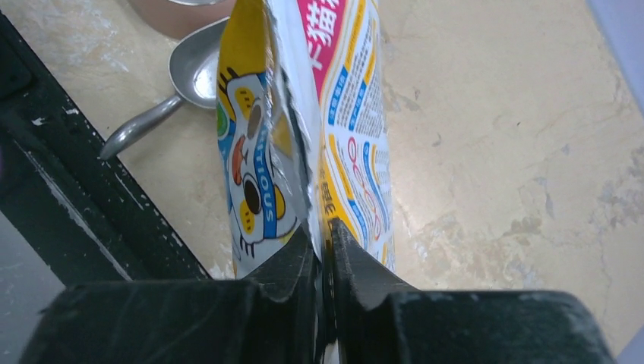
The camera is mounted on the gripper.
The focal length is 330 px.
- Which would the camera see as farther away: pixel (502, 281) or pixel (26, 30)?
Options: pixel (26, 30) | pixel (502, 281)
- pixel (502, 281)
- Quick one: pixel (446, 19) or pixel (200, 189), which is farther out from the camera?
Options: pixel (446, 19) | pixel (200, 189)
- pixel (446, 19)
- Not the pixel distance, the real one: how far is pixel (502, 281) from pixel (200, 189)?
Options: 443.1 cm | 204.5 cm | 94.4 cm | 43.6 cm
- 43.6 cm
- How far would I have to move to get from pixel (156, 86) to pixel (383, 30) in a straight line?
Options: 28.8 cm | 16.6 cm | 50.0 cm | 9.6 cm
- 28.8 cm
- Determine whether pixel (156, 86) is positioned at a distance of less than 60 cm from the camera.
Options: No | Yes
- Yes
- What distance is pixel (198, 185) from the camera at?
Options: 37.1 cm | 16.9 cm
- 37.1 cm
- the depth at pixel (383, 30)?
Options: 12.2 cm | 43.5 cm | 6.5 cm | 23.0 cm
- 43.5 cm
